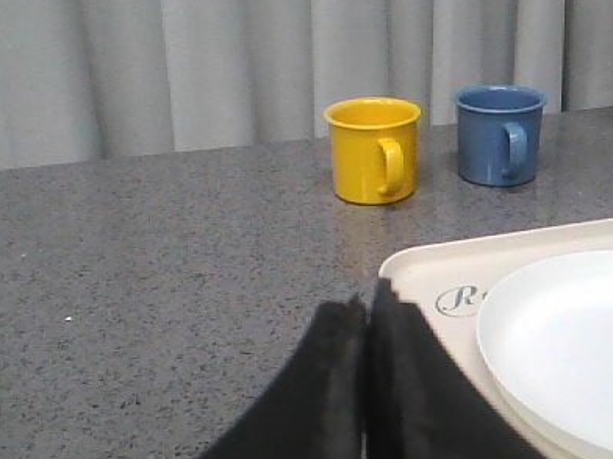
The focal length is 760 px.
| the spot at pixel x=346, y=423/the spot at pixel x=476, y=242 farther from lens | the spot at pixel x=476, y=242 |
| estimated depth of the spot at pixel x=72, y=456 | 375 millimetres |
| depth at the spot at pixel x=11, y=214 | 641 millimetres |
